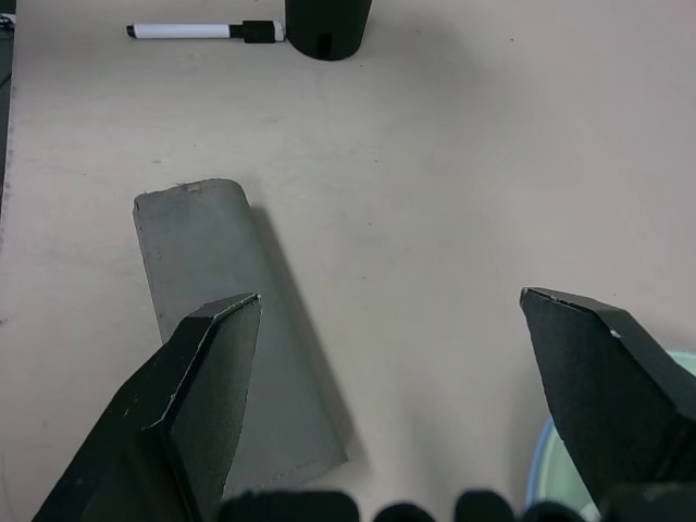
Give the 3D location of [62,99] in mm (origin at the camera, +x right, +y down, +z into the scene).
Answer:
(-177, -102, 264)

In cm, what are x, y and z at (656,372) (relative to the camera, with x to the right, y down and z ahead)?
(4.6, 1.6, 6.3)

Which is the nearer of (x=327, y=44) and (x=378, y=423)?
(x=378, y=423)

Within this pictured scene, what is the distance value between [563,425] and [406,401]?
0.400 feet

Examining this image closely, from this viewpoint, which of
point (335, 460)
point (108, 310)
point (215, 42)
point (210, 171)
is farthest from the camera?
point (215, 42)

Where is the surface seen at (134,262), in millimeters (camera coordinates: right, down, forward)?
(-109, 0, 219)

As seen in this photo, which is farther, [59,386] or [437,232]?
[437,232]

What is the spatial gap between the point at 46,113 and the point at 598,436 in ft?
1.036

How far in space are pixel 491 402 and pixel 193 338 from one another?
0.170 meters

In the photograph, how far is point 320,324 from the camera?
0.214 meters

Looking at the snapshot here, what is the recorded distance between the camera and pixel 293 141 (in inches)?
10.75

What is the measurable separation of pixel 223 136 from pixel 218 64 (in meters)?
0.070

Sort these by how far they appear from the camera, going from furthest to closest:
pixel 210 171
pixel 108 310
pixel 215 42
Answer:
pixel 215 42 → pixel 210 171 → pixel 108 310

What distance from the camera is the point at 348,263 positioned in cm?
23.4

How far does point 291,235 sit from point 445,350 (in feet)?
0.334

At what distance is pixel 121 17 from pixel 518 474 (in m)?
0.385

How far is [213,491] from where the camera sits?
7.2 cm

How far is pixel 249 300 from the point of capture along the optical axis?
10.1 centimetres

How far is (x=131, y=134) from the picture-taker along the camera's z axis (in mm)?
258

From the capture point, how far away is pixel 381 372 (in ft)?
0.676

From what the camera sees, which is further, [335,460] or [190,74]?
[190,74]

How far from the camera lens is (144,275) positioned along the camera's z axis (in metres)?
0.216

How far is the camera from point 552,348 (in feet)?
0.292
